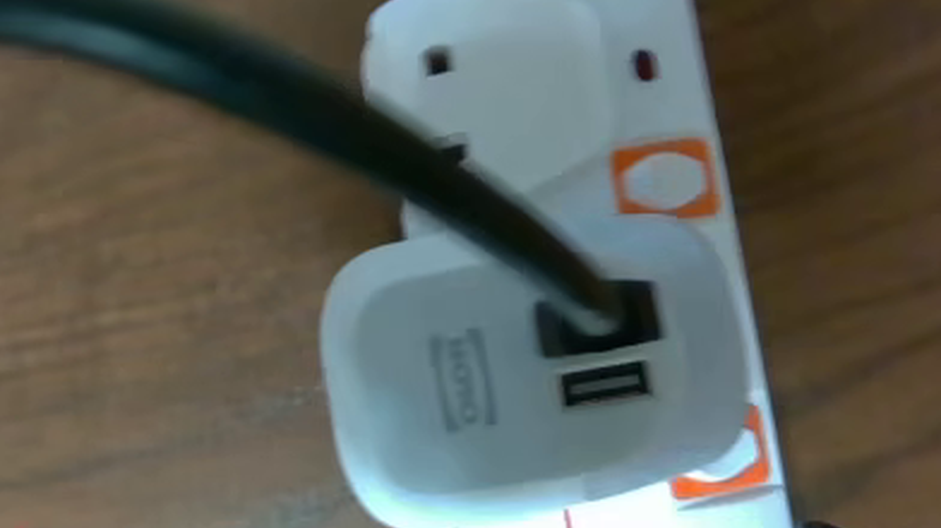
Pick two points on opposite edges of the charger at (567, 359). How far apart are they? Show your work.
Real span ≈ 6.7 cm
Opposite edges: (330, 400), (737, 330)
Span in the image = √((737 - 330)² + (400 - 330)²) = 413 px
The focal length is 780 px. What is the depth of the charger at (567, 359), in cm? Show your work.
Depth = focal length · real span / span in the image = 780 · 6.7 / 413 = 12.7 cm
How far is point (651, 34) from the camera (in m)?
0.15
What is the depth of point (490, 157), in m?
0.15
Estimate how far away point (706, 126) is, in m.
0.15
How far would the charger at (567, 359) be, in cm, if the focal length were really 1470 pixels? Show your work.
Depth = focal length · real span / span in the image = 1470 · 6.7 / 413 = 23.8 cm
